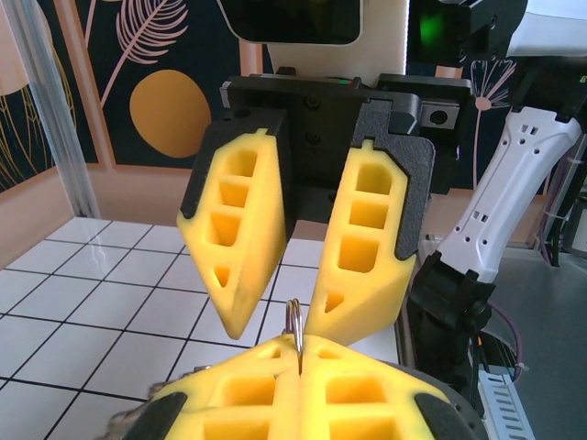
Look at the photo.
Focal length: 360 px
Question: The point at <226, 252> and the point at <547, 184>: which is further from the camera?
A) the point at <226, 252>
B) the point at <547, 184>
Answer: B

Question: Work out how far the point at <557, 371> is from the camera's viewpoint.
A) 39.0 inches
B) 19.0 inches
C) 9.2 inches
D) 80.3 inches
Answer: B

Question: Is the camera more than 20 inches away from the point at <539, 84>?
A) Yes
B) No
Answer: B

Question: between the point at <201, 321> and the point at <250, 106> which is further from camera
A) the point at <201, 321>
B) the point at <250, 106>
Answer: A

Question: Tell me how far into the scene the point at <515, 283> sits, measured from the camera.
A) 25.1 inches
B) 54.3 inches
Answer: A

